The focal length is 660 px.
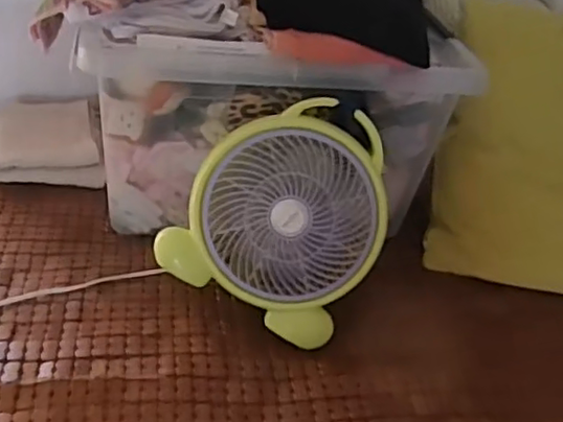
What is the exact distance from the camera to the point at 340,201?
2.340 feet

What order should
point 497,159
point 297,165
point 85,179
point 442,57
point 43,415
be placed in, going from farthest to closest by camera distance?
1. point 497,159
2. point 85,179
3. point 442,57
4. point 297,165
5. point 43,415

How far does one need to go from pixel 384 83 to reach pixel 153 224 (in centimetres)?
34.9

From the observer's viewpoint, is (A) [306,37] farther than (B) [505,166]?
No

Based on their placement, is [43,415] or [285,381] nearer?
[43,415]

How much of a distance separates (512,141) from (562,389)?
0.425 meters

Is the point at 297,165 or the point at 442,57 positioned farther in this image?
the point at 442,57

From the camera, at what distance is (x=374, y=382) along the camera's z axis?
0.746 m

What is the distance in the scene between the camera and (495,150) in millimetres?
1071

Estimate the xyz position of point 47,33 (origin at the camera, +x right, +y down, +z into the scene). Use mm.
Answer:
(-296, -225, 814)

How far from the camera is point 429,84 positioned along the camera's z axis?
801mm

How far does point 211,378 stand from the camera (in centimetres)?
70.8

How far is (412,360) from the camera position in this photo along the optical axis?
0.778m

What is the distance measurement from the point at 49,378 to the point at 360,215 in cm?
36.5

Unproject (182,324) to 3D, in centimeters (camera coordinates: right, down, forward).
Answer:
(-11.3, 12.9, 75.4)

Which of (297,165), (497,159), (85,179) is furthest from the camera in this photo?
(497,159)

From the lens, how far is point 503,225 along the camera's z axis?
3.599 ft

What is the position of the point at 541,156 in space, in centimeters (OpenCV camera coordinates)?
(40.2, -8.6, 106.2)

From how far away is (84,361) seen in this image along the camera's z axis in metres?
0.685

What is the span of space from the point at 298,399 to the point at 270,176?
0.240m

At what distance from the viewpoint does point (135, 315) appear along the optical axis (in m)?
0.751

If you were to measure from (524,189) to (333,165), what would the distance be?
49.5 centimetres

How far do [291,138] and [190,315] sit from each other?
237mm
